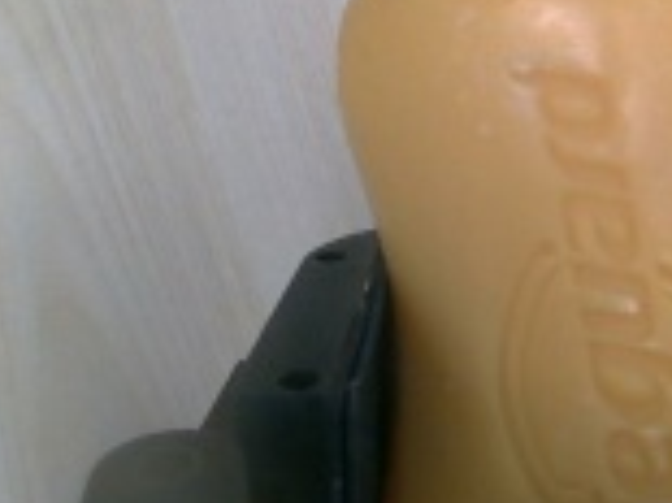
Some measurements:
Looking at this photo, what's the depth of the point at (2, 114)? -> 19.4 cm
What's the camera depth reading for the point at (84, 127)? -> 18.9 cm
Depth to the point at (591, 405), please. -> 7.5 cm
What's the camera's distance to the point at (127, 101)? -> 18.8 cm
